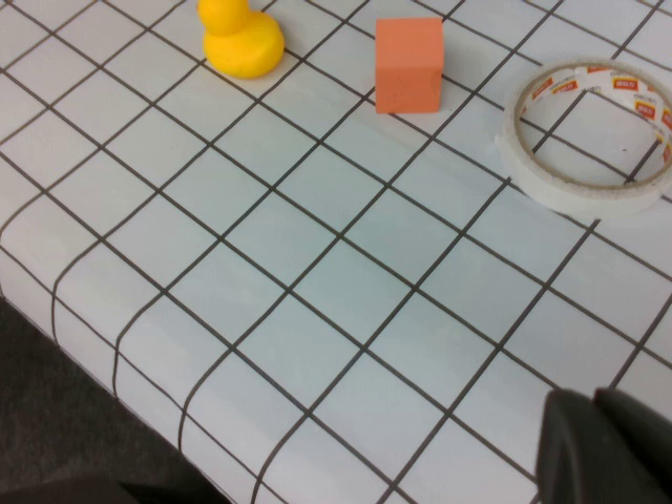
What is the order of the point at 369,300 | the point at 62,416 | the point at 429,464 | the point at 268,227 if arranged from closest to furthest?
the point at 429,464, the point at 369,300, the point at 268,227, the point at 62,416

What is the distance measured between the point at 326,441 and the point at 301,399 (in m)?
0.02

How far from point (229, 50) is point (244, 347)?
0.577 feet

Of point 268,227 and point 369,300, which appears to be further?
point 268,227

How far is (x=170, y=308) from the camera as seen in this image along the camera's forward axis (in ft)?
1.03

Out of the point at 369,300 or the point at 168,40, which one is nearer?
the point at 369,300

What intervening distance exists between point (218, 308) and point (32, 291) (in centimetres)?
10.3

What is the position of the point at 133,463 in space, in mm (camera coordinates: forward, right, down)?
(954, -289, 306)

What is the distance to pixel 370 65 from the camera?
380 millimetres

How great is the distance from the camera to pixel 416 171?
34.3 cm

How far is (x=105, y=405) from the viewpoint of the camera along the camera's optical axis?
99.5 centimetres

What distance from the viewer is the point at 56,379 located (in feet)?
3.35

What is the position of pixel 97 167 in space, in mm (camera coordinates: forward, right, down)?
(356, -128, -51)

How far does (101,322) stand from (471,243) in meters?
0.19

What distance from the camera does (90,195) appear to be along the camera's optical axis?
34.7 centimetres

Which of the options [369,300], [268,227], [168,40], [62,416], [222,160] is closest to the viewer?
[369,300]

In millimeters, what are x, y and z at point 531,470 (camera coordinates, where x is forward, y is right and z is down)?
(270, 86, 90)

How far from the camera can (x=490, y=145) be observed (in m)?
0.35

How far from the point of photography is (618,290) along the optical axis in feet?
1.00

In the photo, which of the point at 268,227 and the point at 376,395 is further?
the point at 268,227

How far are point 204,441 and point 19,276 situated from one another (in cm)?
13.6

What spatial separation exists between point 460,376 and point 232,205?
14.7 centimetres

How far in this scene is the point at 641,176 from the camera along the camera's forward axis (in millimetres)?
334
